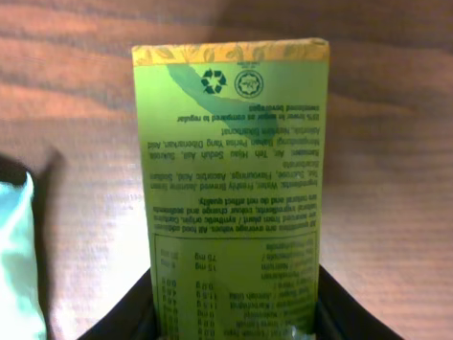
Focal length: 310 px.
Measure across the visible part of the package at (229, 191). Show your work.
Real size ≈ 3.7 cm
Edge pixels: (145, 195), (321, 188)
Size in the image = sqrt((321 - 145)^2 + (195 - 188)^2) = 176 px
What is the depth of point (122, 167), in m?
0.12
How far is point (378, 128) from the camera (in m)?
0.12
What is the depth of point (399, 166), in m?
0.12
